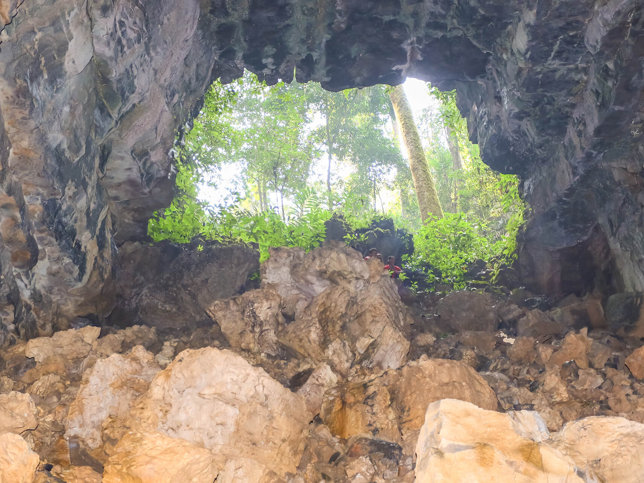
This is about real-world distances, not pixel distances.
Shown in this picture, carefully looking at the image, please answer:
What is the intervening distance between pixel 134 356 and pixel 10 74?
3.19 m

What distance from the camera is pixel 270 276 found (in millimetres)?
6923

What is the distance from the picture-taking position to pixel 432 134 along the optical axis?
89.2ft

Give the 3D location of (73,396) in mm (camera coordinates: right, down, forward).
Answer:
(-2507, 1560, 4425)

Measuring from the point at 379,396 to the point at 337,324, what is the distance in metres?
1.82

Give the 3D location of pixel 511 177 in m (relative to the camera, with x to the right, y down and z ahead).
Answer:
(4.26, -1.44, 9.62)

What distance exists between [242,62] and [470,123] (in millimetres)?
5117

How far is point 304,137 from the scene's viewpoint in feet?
61.6

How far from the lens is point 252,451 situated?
3.65 m

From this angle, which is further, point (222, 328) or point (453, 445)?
point (222, 328)

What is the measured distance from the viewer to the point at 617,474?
288 centimetres

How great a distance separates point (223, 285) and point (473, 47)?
6.39m

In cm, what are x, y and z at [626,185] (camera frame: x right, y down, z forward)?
(474, -87, 663)

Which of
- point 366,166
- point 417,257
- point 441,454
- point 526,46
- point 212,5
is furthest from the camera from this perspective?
point 366,166

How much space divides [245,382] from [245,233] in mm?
5432

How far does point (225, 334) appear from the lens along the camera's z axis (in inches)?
246

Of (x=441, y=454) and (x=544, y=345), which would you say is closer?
(x=441, y=454)

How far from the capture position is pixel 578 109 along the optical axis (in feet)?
22.3

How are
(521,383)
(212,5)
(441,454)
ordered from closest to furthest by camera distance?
(441,454) → (521,383) → (212,5)

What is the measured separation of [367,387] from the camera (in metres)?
4.44

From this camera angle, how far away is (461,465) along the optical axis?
2.57m

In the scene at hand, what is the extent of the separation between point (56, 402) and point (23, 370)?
1211mm

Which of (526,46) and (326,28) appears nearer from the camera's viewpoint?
(526,46)
